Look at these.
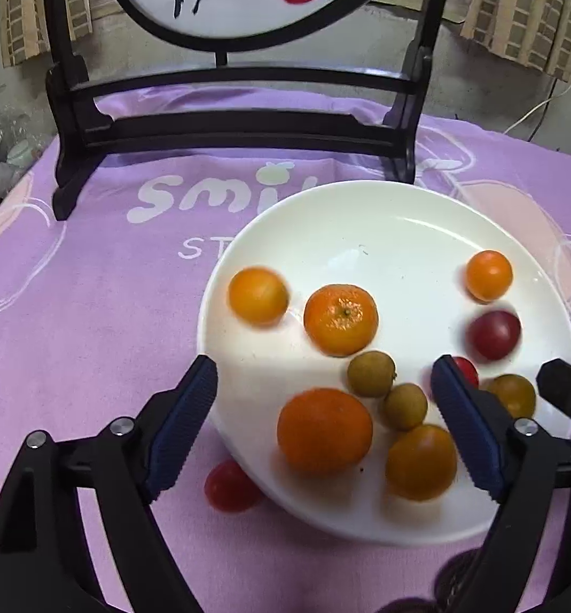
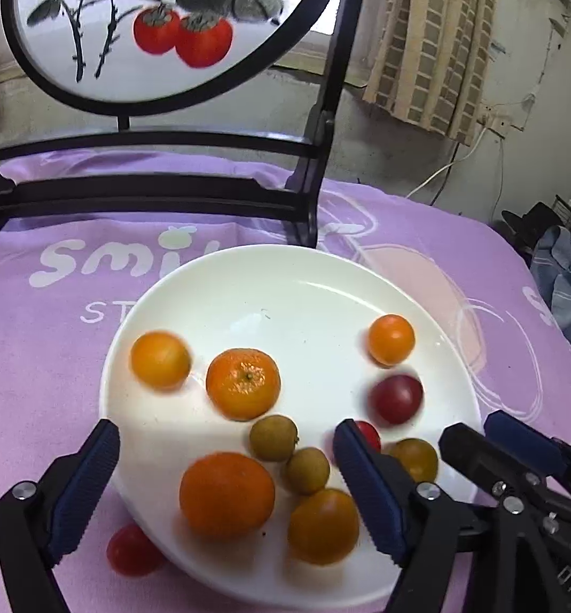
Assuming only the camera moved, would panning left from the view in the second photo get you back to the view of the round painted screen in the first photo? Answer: yes
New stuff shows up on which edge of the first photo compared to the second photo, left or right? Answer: left
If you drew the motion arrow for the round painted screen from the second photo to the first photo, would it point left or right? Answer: right
